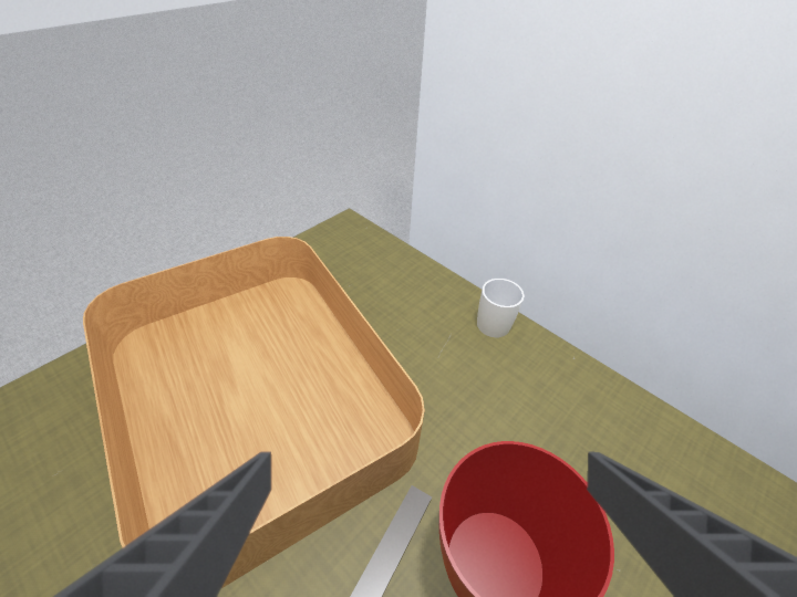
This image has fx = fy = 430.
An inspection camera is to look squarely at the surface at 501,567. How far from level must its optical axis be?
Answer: 90°.
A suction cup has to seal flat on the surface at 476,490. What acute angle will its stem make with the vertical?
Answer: 80°.
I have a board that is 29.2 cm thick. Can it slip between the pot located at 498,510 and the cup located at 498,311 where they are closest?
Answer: No.
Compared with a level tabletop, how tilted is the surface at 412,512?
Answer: 0°.
